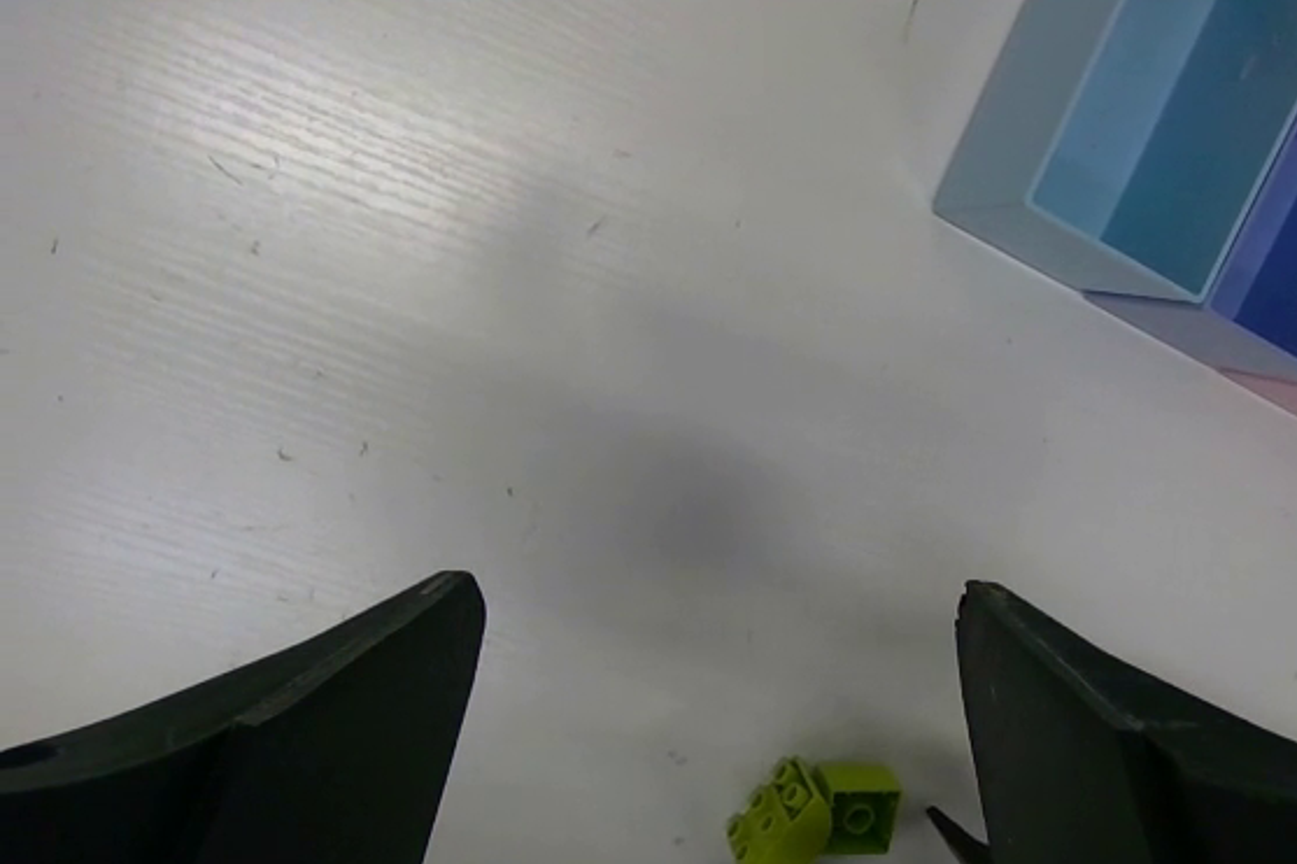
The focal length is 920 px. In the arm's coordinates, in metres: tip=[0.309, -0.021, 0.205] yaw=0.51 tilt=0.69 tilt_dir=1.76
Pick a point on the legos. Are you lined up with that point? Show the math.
Legos: pixel (820, 818)
Spot straight below the gripper: (597, 420)
Offset right in the picture ~ 0.081 m
Offset up in the picture ~ -0.158 m
Picture right, in the arm's axes = (cos(yaw), sin(yaw)) = (cos(0.51), sin(0.51)) = (0.873, 0.488)
Picture up, in the arm's axes = (-sin(yaw), cos(yaw)) = (-0.488, 0.873)
Move = offset right * picture right + offset up * picture up = 0.081 * (0.873, 0.488) + (-0.158) * (-0.488, 0.873) = (0.148, -0.098) m
New position = tip + move = (0.309, -0.021) + (0.148, -0.098) = (0.457, -0.119) m
Distance to move = sqrt(0.148**2 + (-0.098)**2) = 0.178 m
Lined up (within 0.02 m)? 0.178 >= 0.02, so no
